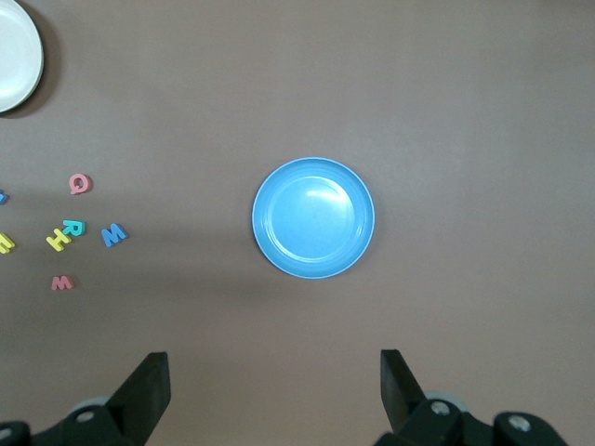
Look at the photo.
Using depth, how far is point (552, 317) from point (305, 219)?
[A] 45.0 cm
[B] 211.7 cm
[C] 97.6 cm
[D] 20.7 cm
A
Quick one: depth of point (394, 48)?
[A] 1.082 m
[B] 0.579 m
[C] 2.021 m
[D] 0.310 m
B
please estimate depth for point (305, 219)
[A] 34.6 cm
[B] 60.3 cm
B
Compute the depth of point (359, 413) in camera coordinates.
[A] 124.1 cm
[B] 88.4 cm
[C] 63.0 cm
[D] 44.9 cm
C
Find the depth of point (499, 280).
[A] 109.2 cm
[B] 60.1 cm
B
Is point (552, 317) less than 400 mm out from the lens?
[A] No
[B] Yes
A
